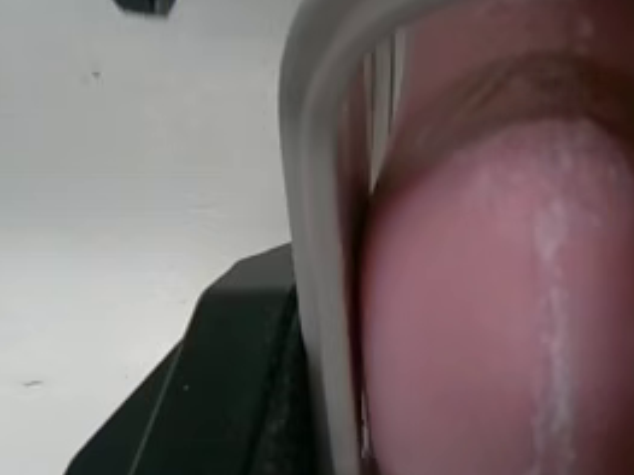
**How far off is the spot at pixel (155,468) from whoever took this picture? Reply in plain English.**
As far as I can tell, the spot at pixel (155,468) is 63 mm from the camera.

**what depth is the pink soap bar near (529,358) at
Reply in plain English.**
The z-distance from the camera to the pink soap bar near (529,358) is 56 mm.

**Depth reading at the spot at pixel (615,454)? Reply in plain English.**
The distance from the camera to the spot at pixel (615,454) is 56 mm.

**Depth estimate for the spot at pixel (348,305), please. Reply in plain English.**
From the viewpoint of this photo, the spot at pixel (348,305) is 67 mm away.

